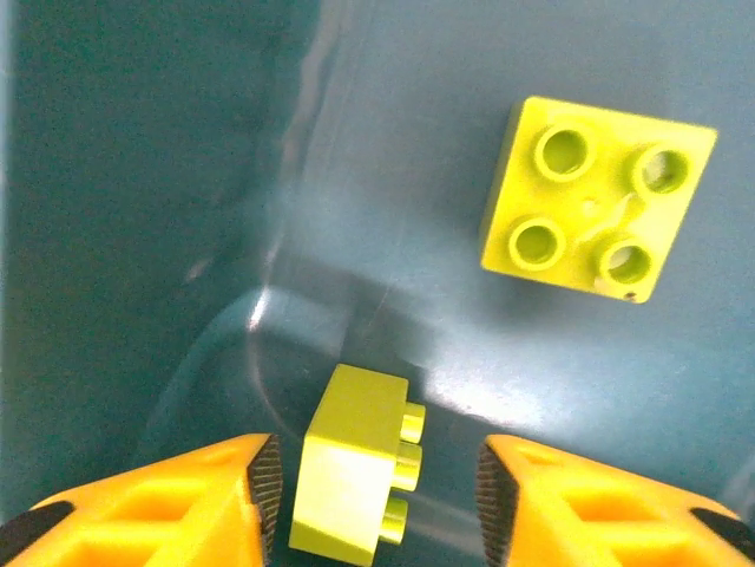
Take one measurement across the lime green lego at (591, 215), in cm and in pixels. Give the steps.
True size ≈ 3.1 cm
Opposite edges: (576, 288), (614, 111)
Size in the image = √((614 - 576)² + (288 - 111)²) = 181 px
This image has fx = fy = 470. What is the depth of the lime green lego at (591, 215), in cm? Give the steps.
Distance = focal length × true size / size in the image = 470 × 3.1 / 181 = 8.0 cm
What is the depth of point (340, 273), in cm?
11.4
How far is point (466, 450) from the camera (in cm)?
12.5
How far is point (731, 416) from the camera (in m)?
0.109
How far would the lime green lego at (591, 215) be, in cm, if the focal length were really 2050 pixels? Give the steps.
Distance = focal length × true size / size in the image = 2050 × 3.1 / 181 = 35.1 cm
